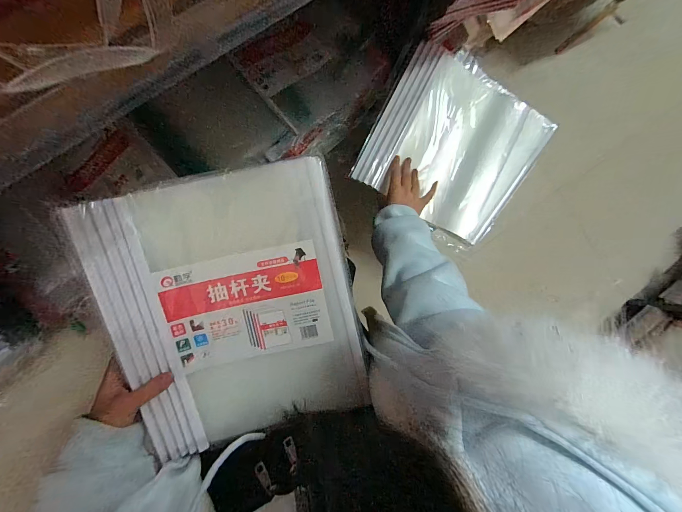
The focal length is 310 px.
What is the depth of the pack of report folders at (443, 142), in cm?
61.2
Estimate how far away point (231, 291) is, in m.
0.332
